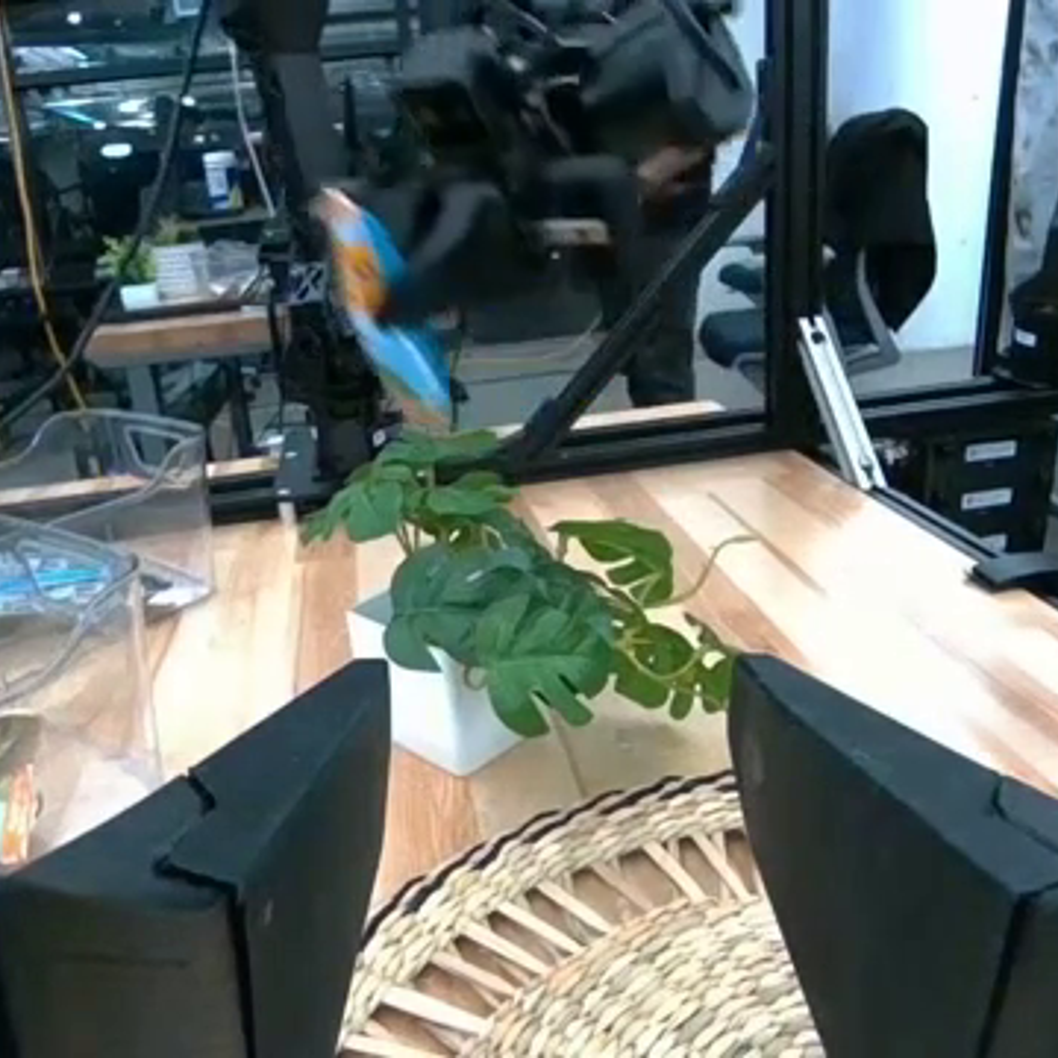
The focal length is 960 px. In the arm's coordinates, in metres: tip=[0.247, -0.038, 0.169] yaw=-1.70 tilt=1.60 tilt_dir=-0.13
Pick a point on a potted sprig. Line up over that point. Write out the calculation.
Potted sprig: pixel (515, 633)
Where the gripper would land: below the picture
Gap right in the picture: about -0.007 m
Gap up in the picture: about 0.208 m
Picture right, in the arm's axes = (cos(yaw), sin(yaw)) = (cos(-1.70), sin(-1.70)) = (-0.129, -0.992)
Picture up, in the arm's axes = (-sin(yaw), cos(yaw)) = (0.992, -0.129)
Move = gap right * picture right + gap up * picture up = -0.007 * (-0.129, -0.992) + 0.208 * (0.992, -0.129) = (0.207, -0.020) m
Target = tip + move = (0.247, -0.038) + (0.207, -0.020) = (0.454, -0.058) m
Length of the move = sqrt(0.207^2 + (-0.020)^2) = 0.208 m
Lined up before the move (within 0.02 m)? 0.208 >= 0.02, so no
